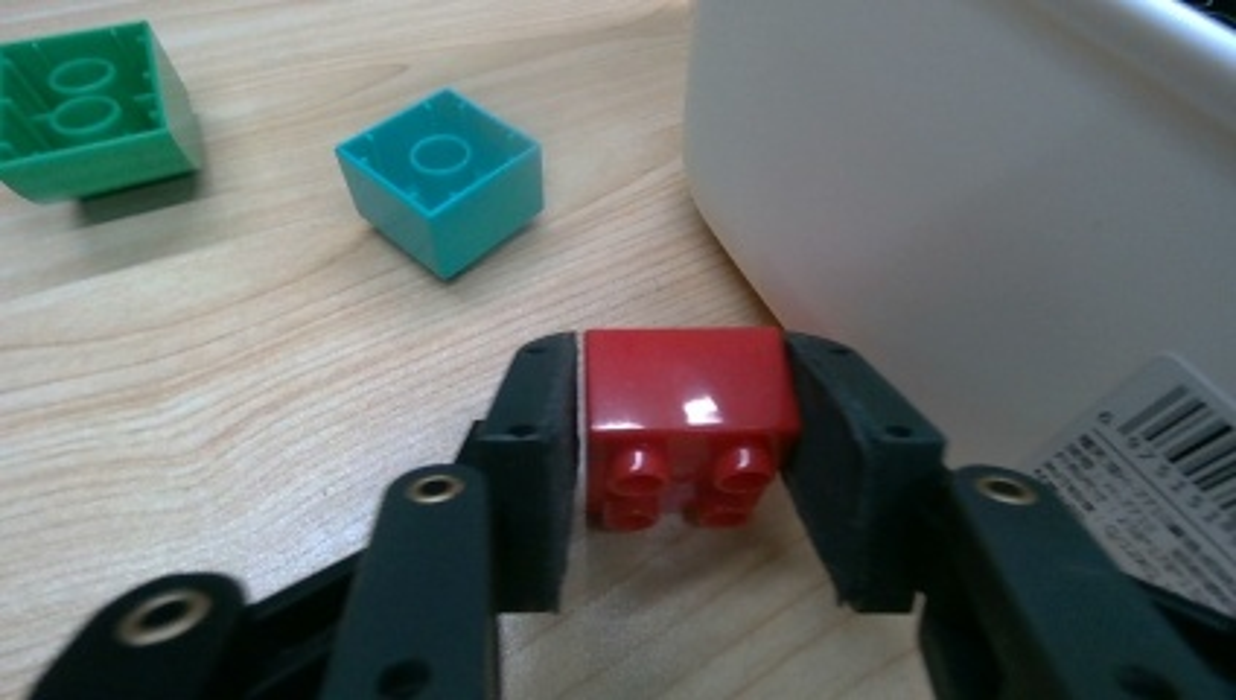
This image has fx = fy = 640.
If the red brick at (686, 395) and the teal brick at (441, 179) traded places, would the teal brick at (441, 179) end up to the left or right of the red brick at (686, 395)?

right

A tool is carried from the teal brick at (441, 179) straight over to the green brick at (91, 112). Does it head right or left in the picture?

left

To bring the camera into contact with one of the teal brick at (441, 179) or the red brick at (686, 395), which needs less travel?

the red brick

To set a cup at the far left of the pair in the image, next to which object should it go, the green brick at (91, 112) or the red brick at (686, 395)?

the green brick

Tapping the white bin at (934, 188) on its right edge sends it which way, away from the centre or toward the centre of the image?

toward the centre

